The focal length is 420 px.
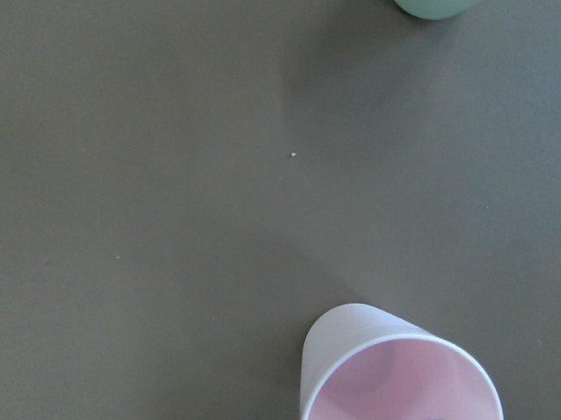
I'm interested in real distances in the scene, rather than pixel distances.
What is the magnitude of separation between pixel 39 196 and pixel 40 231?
0.019m

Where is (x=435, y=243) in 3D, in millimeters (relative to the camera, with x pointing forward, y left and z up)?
(231, -86, -19)

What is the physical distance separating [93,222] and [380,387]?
18.5cm

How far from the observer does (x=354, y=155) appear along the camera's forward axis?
0.226m

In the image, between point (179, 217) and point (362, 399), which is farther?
point (362, 399)

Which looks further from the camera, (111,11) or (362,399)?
(362,399)

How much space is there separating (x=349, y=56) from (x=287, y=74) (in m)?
0.035

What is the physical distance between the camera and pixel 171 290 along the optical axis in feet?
0.732

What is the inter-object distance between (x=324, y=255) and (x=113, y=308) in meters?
0.116

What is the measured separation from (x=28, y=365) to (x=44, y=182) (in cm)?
9.8

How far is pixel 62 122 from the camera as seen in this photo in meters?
0.217

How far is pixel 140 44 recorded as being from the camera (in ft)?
0.715

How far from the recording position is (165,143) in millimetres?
220

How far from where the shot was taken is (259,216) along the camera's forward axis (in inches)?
8.82

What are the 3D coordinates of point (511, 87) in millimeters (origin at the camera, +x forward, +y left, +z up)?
(229, -128, 68)

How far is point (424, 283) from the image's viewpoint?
0.758 feet

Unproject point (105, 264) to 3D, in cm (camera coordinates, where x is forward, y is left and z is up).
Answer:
(22.1, 9.3, -2.9)

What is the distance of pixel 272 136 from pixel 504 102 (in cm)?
13.0

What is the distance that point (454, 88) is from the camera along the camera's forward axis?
22.8cm

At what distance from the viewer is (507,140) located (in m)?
0.231
